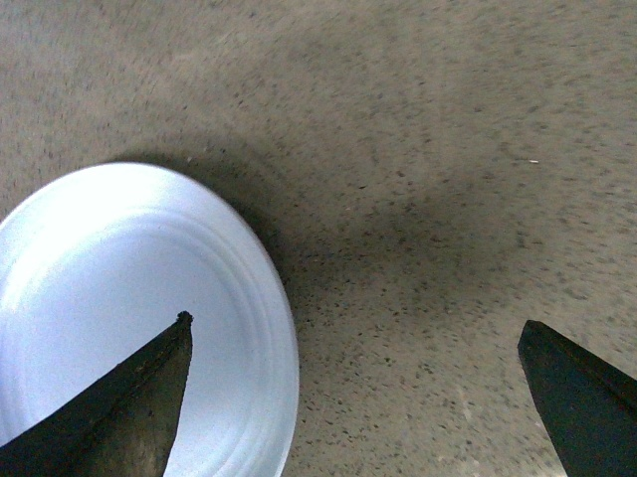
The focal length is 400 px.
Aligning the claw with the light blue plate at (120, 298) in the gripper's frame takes 0.121 m to the left and 0.070 m down.
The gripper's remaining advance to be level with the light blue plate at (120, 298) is 0.103 m.
